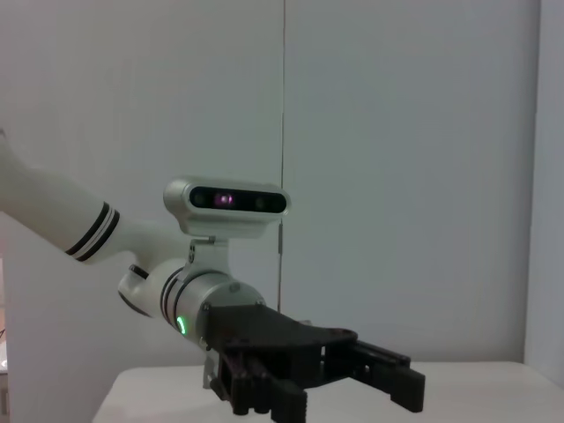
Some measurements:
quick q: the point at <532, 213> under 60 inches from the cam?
yep
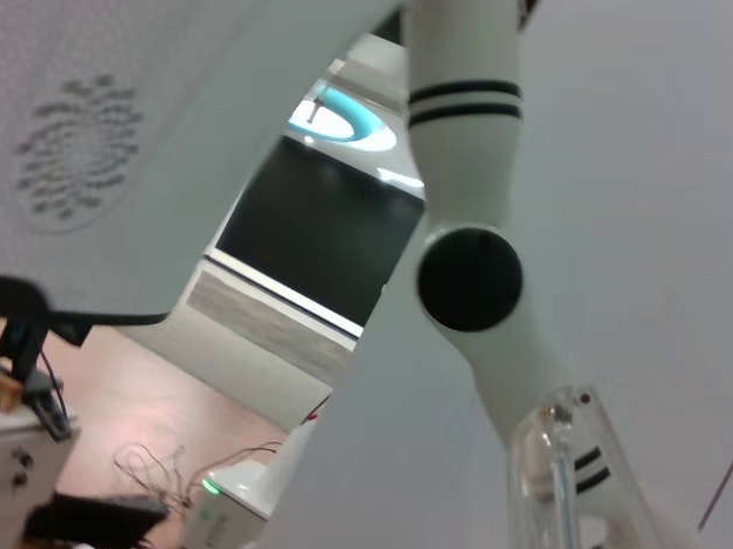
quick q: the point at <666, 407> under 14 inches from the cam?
nope
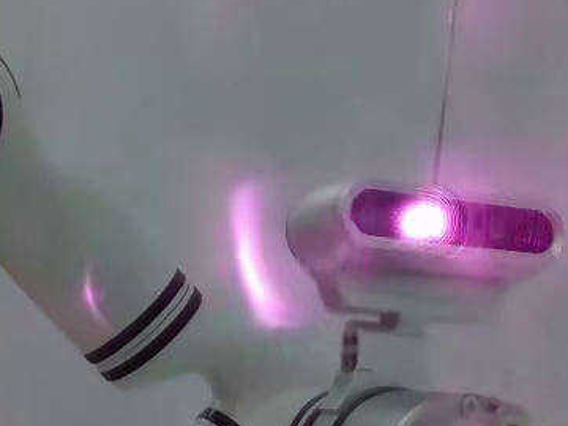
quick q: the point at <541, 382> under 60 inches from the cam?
yep
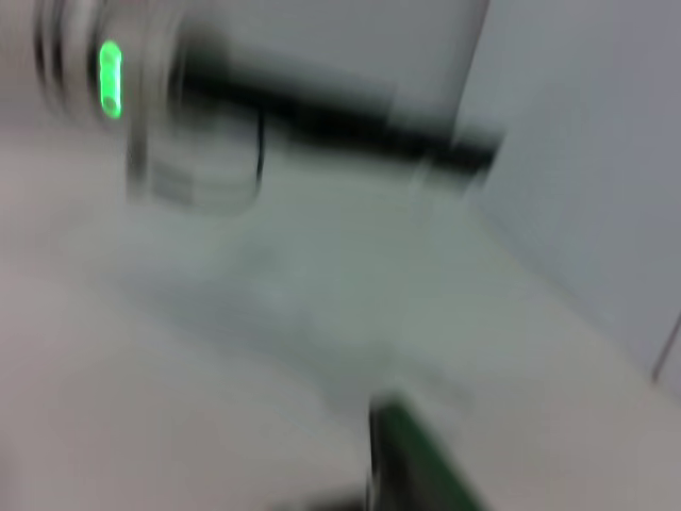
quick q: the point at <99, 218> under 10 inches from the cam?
nope
